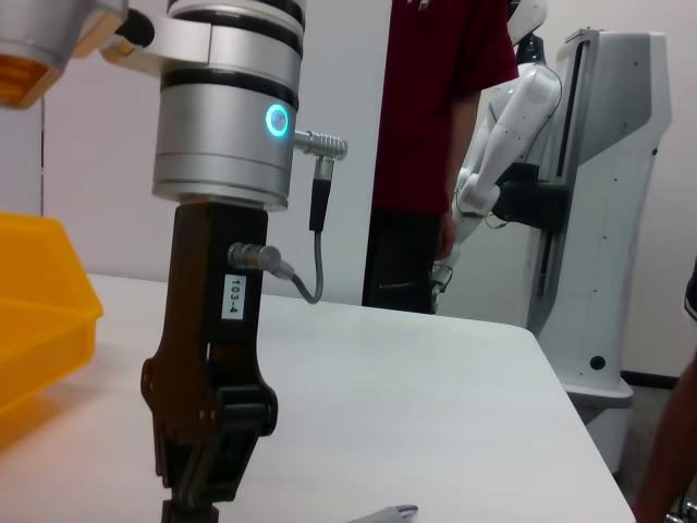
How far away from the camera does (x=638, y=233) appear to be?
71.33 inches

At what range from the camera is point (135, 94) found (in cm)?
77.8

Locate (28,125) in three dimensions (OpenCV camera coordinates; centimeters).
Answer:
(-36.3, -16.1, 77.9)

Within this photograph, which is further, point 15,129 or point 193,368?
point 15,129

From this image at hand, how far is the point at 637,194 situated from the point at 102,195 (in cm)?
145.7

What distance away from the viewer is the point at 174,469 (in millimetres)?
265

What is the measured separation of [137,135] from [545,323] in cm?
143.5

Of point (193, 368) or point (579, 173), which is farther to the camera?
point (579, 173)

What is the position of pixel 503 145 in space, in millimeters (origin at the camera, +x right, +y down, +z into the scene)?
(430, -315, 1765)

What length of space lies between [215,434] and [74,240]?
0.649 meters

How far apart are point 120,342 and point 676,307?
8.051 ft

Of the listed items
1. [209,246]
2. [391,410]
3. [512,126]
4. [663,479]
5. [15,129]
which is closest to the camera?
[209,246]

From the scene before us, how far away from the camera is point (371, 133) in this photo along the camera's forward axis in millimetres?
762

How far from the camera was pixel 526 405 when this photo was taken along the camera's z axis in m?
0.527

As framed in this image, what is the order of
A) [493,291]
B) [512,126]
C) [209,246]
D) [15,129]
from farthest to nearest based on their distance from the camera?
[493,291], [512,126], [15,129], [209,246]

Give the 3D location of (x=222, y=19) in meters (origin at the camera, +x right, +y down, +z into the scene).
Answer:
(-0.044, -0.091, 0.247)

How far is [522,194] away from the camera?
72.86 inches

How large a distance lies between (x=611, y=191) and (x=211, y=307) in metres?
1.751

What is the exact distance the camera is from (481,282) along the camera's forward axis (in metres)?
2.420

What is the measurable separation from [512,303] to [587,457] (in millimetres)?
2011

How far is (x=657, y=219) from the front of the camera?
2489 millimetres

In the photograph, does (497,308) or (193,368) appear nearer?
(193,368)

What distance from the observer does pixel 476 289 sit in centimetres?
242.7
